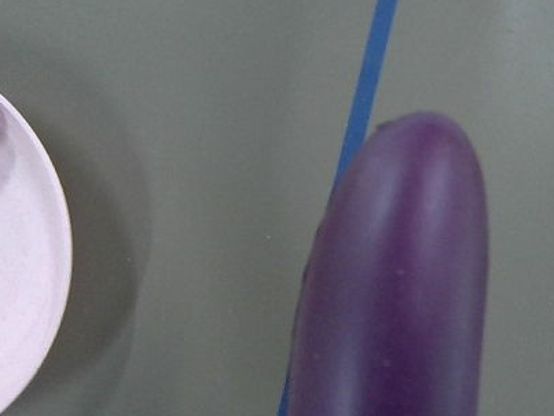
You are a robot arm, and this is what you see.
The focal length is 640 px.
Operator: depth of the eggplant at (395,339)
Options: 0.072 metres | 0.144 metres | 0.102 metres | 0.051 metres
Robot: 0.144 metres
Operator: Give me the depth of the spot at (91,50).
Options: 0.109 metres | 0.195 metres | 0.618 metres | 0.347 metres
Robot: 0.347 metres
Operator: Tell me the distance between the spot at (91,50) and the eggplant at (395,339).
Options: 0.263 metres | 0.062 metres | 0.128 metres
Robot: 0.263 metres
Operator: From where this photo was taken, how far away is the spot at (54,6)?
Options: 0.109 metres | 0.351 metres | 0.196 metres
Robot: 0.351 metres
